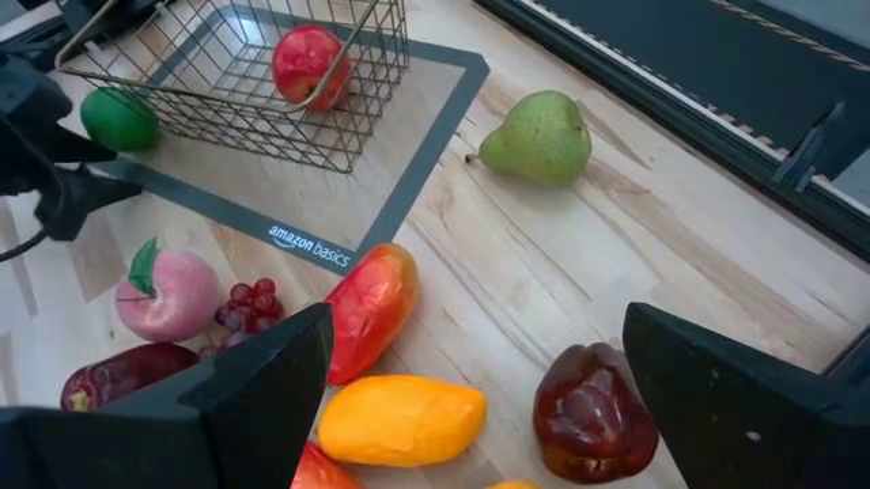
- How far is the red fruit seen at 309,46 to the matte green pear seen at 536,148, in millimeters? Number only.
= 239
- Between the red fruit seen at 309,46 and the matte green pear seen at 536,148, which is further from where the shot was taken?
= red fruit
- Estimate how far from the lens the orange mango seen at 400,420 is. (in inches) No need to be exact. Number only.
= 11
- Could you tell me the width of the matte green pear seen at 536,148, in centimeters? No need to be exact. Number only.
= 8
